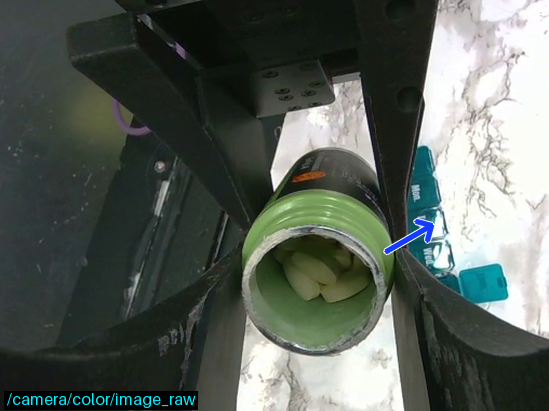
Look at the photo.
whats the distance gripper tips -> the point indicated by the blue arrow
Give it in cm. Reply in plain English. Around 23.3 centimeters, I'd say.
